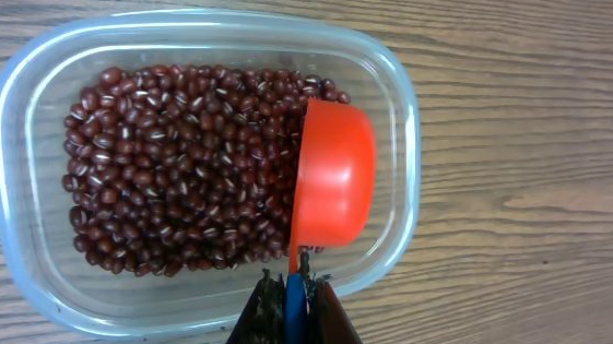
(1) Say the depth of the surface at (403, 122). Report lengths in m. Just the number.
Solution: 0.157
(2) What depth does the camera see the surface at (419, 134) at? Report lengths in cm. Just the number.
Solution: 15.8
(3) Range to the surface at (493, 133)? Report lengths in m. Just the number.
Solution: 0.272
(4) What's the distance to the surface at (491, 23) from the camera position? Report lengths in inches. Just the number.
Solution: 10.2
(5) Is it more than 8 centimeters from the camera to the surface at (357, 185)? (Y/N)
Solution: Y
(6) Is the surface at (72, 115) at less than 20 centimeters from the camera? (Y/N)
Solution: Y
